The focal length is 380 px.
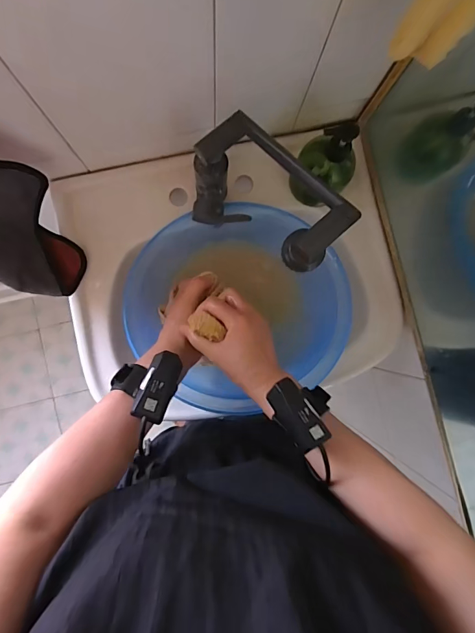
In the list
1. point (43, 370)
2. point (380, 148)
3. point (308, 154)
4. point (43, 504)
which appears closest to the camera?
point (43, 504)

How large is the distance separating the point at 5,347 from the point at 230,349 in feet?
3.999

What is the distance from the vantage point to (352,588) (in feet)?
0.769

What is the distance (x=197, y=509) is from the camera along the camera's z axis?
11.92 inches

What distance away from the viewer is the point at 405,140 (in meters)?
0.576

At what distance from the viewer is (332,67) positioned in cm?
46.5

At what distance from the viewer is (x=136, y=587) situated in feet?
0.726

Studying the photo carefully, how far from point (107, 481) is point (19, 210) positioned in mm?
357

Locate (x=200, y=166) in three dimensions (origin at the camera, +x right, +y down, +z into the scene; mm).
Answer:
(-49, -199, 501)

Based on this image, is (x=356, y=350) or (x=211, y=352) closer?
(x=211, y=352)

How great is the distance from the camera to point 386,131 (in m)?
0.581

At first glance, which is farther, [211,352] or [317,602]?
[211,352]

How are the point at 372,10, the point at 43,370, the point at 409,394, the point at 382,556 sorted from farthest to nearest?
1. the point at 43,370
2. the point at 409,394
3. the point at 372,10
4. the point at 382,556

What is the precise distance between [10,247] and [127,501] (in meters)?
0.351

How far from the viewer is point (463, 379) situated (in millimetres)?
515

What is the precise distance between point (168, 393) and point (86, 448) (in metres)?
0.091

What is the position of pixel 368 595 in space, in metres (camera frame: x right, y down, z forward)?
(0.078, 0.167, 0.231)

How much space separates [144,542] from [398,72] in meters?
0.580

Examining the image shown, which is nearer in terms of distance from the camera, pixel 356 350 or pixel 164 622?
pixel 164 622

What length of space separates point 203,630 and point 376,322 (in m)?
0.509

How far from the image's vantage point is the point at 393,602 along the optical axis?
0.227 meters

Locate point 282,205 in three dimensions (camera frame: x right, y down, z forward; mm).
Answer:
(73, -183, 621)

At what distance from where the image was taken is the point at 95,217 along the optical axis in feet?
1.988
